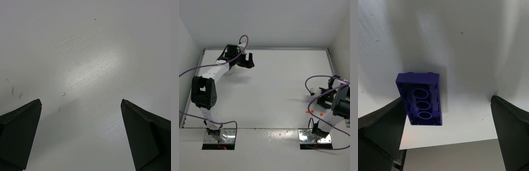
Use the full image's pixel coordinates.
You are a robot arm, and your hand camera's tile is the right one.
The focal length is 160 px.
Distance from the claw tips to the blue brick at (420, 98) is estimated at 3.0 centimetres.
